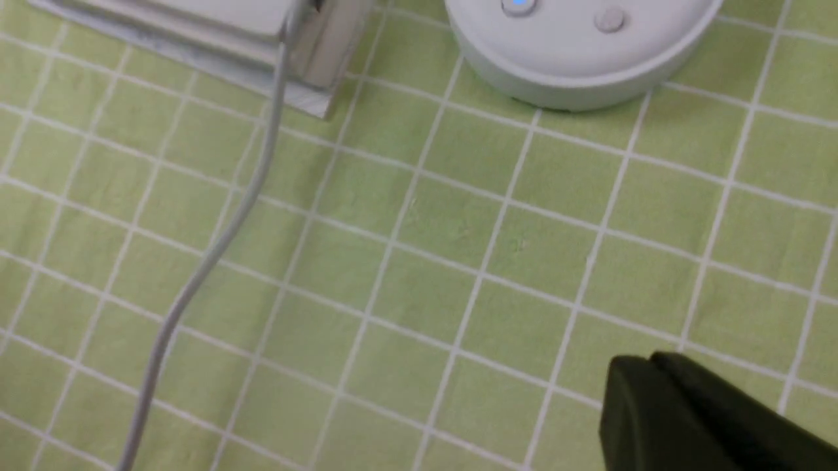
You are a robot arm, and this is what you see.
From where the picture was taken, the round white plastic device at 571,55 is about 271 millimeters away.
